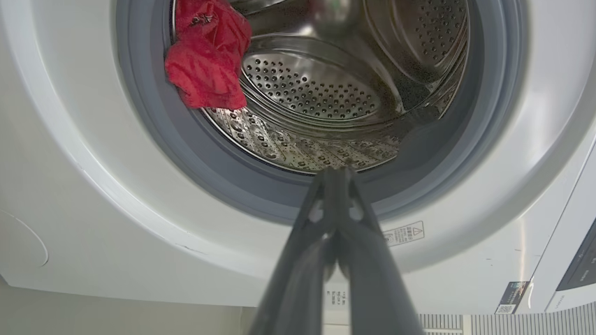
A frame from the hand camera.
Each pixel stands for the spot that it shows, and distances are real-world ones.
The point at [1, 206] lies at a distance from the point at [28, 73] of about 19 centimeters.
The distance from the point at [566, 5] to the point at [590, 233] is 25 centimeters.
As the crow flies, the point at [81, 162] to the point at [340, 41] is 48 centimeters.
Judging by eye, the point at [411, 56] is 64 centimeters from the camera.
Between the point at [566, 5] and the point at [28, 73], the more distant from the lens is the point at [28, 73].
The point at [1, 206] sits 43 centimeters from the camera.
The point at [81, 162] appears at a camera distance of 37 centimeters.
